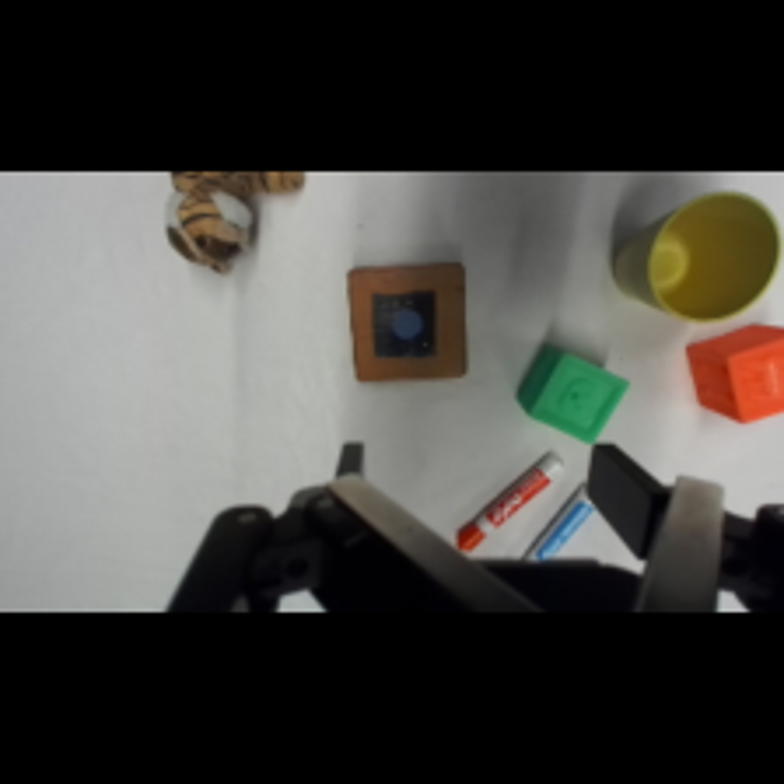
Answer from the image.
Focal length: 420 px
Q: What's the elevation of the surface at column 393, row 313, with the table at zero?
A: 0.036 metres
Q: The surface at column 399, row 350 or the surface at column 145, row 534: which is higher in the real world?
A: The surface at column 399, row 350
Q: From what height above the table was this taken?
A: 0.368 metres
